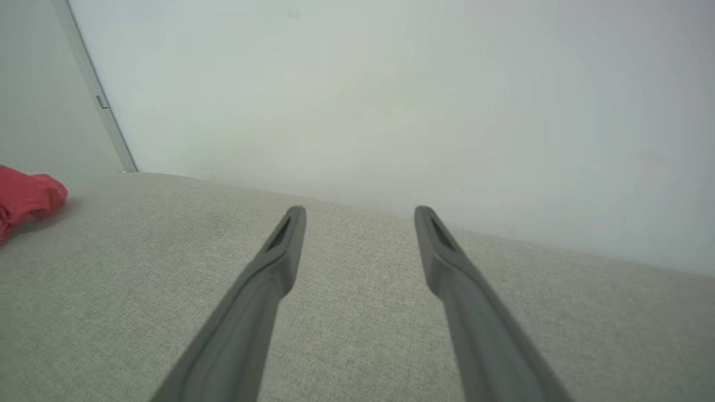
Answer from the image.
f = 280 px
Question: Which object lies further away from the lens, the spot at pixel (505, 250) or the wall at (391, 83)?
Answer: wall at (391, 83)

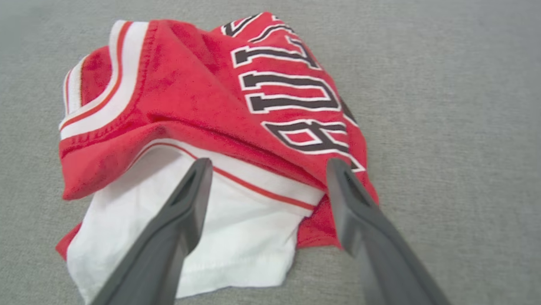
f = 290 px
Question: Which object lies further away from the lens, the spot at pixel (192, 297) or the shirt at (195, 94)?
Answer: spot at pixel (192, 297)

